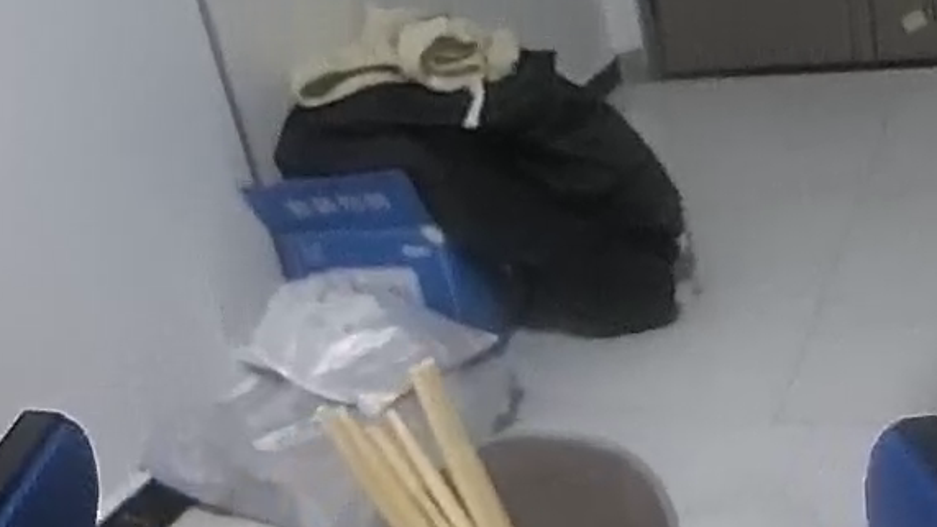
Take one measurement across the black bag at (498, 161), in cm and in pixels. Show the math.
Real span ≈ 51.7 cm
Edges: (377, 85), (676, 272)
Span in the image = √((676 − 377)² + (272 − 85)²) = 353 px
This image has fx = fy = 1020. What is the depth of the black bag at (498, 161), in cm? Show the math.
Depth = focal length × real span / span in the image = 1020 × 51.7 / 353 = 149.4 cm
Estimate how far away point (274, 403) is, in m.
1.306
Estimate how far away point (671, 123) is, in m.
2.365
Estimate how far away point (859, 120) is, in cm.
211.7
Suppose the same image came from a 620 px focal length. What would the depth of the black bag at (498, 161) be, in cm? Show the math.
Depth = focal length × real span / span in the image = 620 × 51.7 / 353 = 90.8 cm
